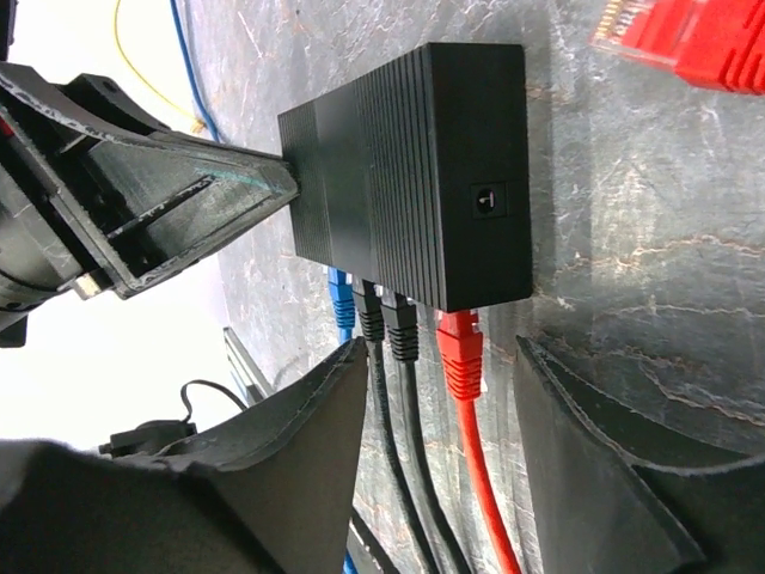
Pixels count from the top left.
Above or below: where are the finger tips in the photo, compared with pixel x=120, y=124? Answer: Below.
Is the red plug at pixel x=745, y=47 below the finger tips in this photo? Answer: No.
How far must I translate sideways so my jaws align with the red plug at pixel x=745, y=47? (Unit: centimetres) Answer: Right by 5 cm.
